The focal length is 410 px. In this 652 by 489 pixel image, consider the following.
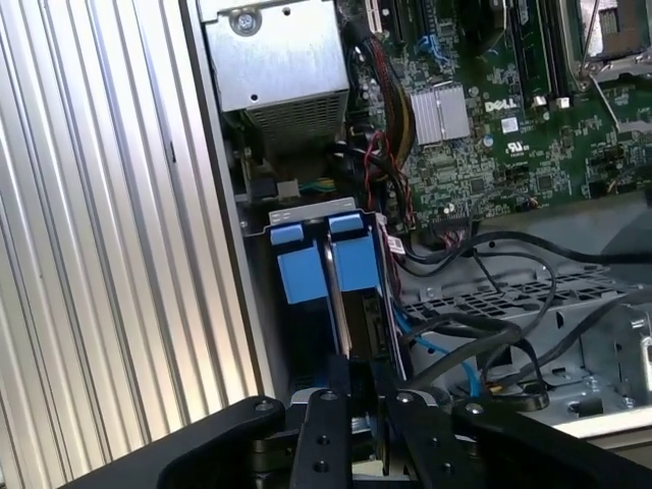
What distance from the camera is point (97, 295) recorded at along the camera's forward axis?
0.359 meters

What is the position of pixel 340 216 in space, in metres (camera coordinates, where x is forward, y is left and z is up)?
(0.207, -0.008, 0.017)

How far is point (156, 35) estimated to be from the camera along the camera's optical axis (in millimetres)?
351

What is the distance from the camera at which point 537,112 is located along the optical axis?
343 millimetres

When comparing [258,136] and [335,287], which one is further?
[258,136]

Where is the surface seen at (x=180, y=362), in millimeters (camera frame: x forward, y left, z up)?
(364, 131, -102)

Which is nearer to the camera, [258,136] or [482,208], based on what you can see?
[258,136]

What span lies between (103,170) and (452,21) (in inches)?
12.92

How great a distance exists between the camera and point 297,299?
20.9cm

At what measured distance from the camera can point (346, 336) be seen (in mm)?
217

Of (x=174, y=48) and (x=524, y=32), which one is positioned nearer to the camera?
(x=524, y=32)

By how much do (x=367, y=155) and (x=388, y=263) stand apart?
2.98 inches

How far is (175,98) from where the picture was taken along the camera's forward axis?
0.355 meters

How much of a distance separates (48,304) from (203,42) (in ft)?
0.970

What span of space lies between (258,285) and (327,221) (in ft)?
0.160

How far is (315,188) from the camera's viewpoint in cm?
27.4

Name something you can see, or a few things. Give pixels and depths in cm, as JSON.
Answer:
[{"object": "green motherboard", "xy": [509, 133], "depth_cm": 34.3}, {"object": "disk", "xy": [356, 267], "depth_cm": 20.9}, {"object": "perforated cage", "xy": [489, 295], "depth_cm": 33.4}]

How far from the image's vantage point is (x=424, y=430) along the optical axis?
0.090m
